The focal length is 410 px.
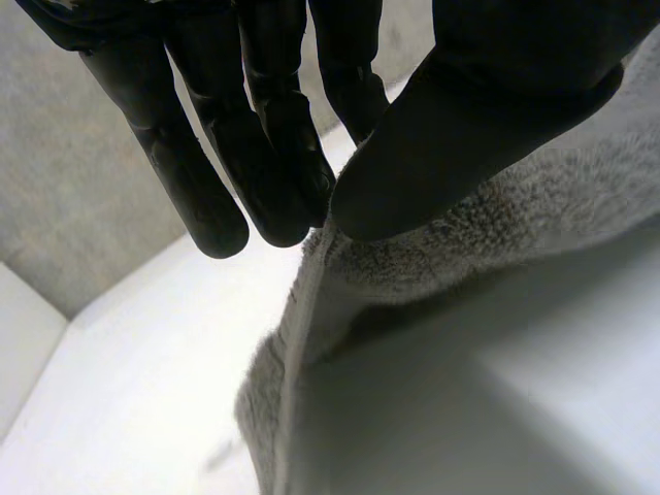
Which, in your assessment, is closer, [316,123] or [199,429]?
[199,429]

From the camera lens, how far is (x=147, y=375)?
1.117 ft

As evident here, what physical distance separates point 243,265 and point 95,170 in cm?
40.1

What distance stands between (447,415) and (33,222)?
2.385 feet

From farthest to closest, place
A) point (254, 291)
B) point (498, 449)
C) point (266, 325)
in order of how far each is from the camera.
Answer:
point (254, 291)
point (266, 325)
point (498, 449)

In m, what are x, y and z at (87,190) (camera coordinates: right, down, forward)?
(-0.402, -0.100, 0.662)

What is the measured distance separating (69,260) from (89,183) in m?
0.138

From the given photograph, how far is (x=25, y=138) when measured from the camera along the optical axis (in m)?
0.615

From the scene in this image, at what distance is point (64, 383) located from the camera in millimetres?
449

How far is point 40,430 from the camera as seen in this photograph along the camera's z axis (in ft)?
1.249

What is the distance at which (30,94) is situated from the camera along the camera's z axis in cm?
60.2

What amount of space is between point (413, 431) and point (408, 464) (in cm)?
1.4

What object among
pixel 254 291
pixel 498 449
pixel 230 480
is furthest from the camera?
pixel 254 291

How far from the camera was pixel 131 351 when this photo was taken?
0.409m

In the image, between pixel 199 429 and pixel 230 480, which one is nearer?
pixel 230 480

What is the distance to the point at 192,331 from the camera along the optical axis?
363 mm

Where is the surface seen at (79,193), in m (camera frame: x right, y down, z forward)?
(-0.413, -0.095, 0.661)

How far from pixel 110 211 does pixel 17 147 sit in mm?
157

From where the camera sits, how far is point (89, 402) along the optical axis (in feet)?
1.202

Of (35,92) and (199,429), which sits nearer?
(199,429)

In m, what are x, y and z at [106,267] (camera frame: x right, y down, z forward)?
(-0.393, 0.029, 0.706)

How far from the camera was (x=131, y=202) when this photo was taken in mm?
690

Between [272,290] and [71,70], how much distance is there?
0.536 metres
